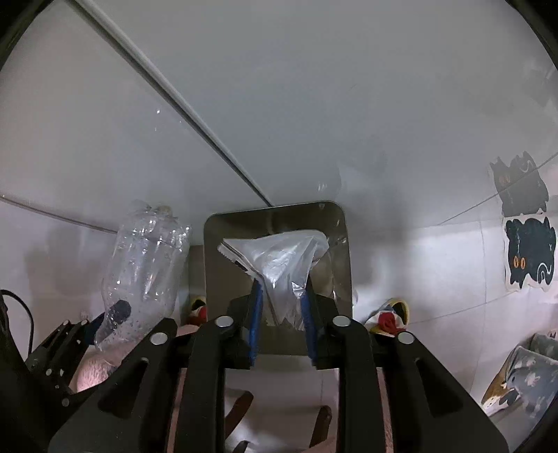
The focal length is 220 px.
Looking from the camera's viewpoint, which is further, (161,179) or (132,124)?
(161,179)

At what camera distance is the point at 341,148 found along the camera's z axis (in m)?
0.143

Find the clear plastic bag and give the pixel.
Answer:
(283, 265)

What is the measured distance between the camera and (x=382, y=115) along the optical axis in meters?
0.102

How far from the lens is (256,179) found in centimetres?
19.5

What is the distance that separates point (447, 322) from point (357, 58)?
0.731 metres

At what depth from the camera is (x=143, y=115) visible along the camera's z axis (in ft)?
0.302

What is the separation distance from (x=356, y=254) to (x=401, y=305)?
0.203 meters

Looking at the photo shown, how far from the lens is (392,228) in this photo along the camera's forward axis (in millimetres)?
496

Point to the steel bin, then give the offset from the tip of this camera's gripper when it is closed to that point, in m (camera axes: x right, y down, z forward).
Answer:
(335,244), offset (0.067, -0.018, 0.122)

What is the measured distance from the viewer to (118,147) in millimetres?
116

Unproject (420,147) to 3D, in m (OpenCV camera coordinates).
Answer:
(0.110, -0.063, 0.131)

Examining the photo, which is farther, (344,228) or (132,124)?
(344,228)

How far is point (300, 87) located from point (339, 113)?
1.20 inches

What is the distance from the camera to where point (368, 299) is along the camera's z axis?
1.783ft

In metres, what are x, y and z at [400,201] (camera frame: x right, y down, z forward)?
(0.173, -0.040, 0.268)

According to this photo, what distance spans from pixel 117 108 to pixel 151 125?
0.086 feet

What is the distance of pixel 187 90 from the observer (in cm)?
8.2

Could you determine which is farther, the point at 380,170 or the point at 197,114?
the point at 380,170
